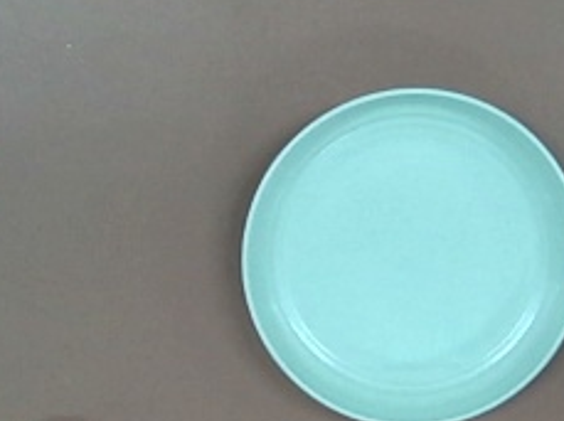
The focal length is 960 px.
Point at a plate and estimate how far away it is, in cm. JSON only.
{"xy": [417, 227], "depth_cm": 56.7}
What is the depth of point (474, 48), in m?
0.550
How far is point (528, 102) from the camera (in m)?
0.557
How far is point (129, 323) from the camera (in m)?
0.584
